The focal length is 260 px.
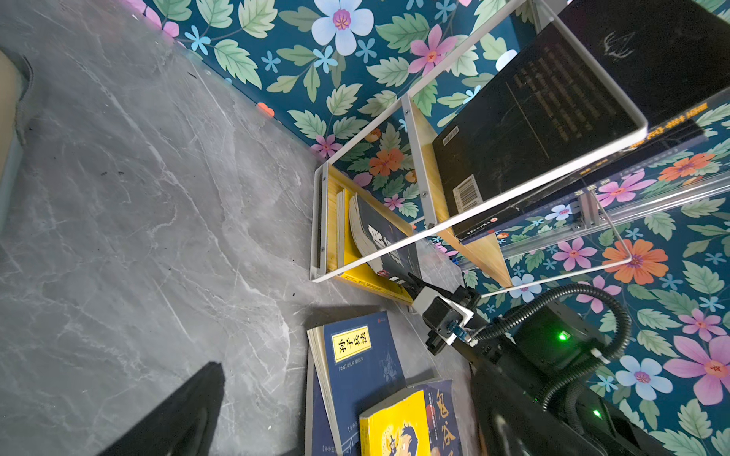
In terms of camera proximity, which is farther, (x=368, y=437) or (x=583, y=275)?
(x=583, y=275)

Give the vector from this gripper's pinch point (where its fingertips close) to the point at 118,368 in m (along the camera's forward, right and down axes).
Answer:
(0.108, -0.184, 0.052)

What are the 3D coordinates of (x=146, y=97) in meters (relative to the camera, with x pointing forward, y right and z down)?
(0.296, -0.236, -0.146)

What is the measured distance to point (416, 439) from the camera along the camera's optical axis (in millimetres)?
375

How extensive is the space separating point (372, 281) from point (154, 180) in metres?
0.312

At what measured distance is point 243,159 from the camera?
36.9cm

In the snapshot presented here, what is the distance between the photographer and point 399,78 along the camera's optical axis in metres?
0.433

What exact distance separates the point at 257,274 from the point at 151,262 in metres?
0.110

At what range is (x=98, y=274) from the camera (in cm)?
21.3

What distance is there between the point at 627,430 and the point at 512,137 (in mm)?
335

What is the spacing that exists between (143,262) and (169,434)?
22.7 centimetres

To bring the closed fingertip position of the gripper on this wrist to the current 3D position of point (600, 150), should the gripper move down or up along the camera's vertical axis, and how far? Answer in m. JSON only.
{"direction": "up", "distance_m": 0.103}

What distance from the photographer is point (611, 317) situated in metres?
0.681

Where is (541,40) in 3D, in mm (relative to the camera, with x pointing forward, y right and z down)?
(250, 188, -174)

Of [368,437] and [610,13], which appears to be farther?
[368,437]

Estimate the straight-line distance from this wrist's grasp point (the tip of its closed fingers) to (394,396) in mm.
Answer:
340

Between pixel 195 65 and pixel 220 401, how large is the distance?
1.418 feet

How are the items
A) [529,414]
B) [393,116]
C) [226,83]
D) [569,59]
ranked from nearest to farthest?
[529,414] < [569,59] < [226,83] < [393,116]

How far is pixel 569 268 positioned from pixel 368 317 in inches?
29.07

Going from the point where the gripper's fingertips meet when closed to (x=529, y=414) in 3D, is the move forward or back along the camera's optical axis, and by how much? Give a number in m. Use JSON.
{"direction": "back", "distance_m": 0.027}

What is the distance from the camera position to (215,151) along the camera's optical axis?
338 millimetres

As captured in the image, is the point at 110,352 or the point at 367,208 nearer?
the point at 110,352

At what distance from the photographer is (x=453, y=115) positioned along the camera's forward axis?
19.37 inches

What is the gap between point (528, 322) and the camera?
30.6 centimetres

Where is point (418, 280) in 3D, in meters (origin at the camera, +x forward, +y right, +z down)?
(0.408, 0.110, 0.075)

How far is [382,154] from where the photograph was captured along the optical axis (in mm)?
559

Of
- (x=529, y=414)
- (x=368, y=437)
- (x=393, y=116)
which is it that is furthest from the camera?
(x=393, y=116)
